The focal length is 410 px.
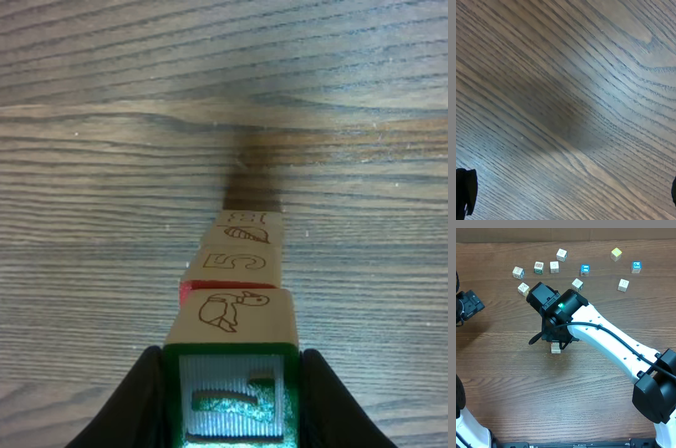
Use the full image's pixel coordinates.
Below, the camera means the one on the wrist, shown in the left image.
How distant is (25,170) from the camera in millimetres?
216

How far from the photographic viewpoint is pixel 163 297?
0.223 m

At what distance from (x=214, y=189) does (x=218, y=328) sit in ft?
0.382

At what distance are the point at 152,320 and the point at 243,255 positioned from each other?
0.111 m

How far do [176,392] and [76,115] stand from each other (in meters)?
0.160

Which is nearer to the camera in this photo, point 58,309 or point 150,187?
point 150,187

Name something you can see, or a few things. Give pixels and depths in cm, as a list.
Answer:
- top cube (232,408): 8.5 cm
- tower (240,263): 13.1 cm

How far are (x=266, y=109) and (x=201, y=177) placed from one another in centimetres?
4.5

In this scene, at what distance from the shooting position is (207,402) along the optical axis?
85 millimetres

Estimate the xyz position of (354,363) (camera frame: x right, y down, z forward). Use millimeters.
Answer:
(71, 76, 216)

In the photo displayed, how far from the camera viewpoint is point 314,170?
192 mm

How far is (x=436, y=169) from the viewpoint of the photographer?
0.182 metres

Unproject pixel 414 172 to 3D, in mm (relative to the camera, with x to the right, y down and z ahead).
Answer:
(90, -24, 184)

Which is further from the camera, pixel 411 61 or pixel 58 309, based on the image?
pixel 58 309

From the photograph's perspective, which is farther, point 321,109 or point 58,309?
point 58,309

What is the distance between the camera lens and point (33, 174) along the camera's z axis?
21.6 centimetres

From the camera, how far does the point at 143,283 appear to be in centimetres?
22.3

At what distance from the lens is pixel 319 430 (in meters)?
0.069
